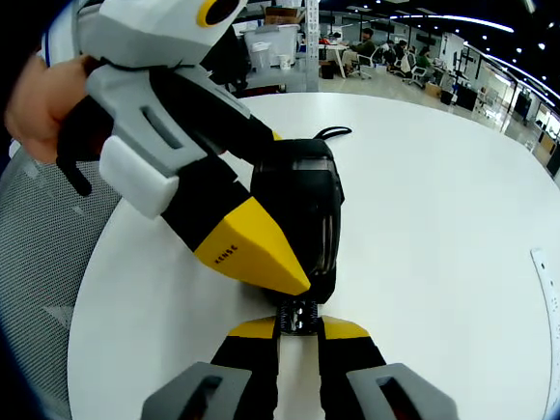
* **the blade at (297, 317) depth value (meters):** 0.11
* **the point at (344, 92) depth value (meters):** 2.81
* **the case at (299, 217) depth value (meters):** 0.09
* **the point at (196, 254) depth value (meters):** 0.07
* **the point at (256, 67) depth value (meters):** 0.87
* **the point at (298, 277) depth value (meters):** 0.08
* **depth to the point at (449, 101) (meters):** 2.70
* **the case at (299, 217) distance from the point at (449, 101) (meters):** 4.89
